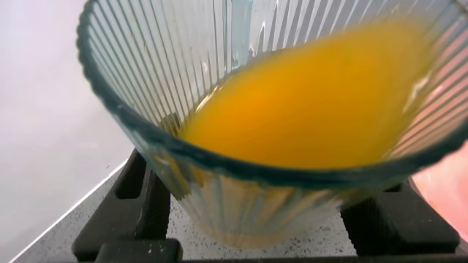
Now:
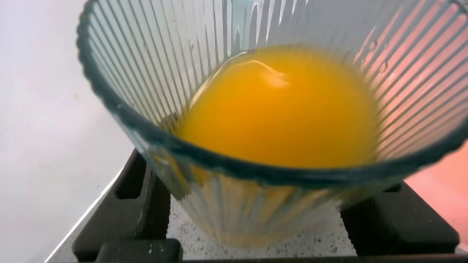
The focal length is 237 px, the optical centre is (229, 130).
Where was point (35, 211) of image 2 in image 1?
[43, 181]
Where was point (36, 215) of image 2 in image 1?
[44, 185]
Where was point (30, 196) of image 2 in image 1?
[41, 166]
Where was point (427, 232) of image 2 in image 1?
on the gripper
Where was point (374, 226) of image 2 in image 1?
on the gripper
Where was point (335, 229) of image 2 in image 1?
hidden
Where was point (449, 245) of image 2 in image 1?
on the gripper
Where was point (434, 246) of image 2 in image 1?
on the gripper
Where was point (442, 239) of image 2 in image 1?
on the gripper
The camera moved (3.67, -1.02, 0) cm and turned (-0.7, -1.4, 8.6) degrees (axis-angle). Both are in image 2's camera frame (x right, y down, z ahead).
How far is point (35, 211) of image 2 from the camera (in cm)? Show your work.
In image 1: (43, 181)
Lens distortion: small
Corrected for the turn = (43, 181) rotated by (0.7, 1.4, -8.6) degrees = (62, 203)
Shift in x = 62 - 35 = 27 px
Pixels from centre = 62 - 229 = -167 px
Depth = (focal length * move right - pixels from centre * move ahead) / shift = (237 * 3.67 - (-167) * 0) / 27 = (869.79 - 0) / 27 = 869.79 / 27 = 32.2 cm
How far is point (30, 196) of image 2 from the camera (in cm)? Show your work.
In image 1: (41, 166)
Lens distortion: small
Corrected for the turn = (41, 166) rotated by (0.7, 1.4, -8.6) degrees = (58, 189)
Shift in x = 58 - 30 = 28 px
Pixels from centre = 58 - 229 = -171 px
Depth = (focal length * move right - pixels from centre * move ahead) / shift = (237 * 3.67 - (-171) * 0) / 28 = (869.79 - 0) / 28 = 869.79 / 28 = 31.1 cm
